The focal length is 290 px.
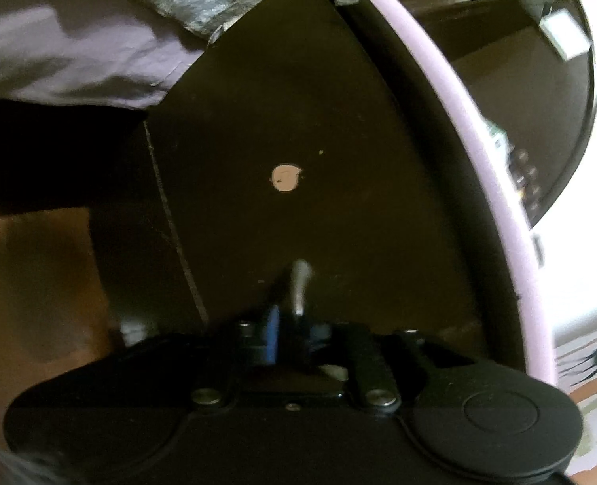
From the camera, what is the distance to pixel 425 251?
0.141m

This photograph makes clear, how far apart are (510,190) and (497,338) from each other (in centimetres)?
7.7

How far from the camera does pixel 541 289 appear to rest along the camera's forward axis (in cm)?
11.0

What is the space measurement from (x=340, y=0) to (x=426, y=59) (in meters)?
0.069

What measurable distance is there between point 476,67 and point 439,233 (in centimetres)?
44.4

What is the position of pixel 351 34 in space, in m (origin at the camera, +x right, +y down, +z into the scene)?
(0.031, -0.120, 0.139)

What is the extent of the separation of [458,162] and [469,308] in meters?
0.075

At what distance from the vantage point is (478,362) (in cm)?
6.5

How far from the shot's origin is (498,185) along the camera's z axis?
11.6 cm

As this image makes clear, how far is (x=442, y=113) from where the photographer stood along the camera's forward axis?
0.123 meters

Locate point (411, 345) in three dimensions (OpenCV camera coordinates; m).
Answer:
(0.033, 0.031, 0.080)

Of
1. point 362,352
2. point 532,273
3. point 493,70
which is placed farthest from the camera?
point 493,70

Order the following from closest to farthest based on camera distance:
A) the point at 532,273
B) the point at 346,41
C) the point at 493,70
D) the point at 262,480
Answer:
the point at 262,480, the point at 532,273, the point at 346,41, the point at 493,70

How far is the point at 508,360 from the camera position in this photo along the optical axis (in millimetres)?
122

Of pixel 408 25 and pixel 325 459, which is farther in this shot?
pixel 408 25

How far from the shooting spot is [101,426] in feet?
0.129

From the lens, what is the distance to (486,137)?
0.382 feet

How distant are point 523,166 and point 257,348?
303 millimetres

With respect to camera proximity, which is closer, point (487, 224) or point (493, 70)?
point (487, 224)

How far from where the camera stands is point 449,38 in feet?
1.026

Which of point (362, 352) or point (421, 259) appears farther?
point (421, 259)

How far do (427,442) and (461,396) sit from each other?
0.017 metres

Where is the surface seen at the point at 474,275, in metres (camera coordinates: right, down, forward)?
(0.091, 0.017, 0.133)
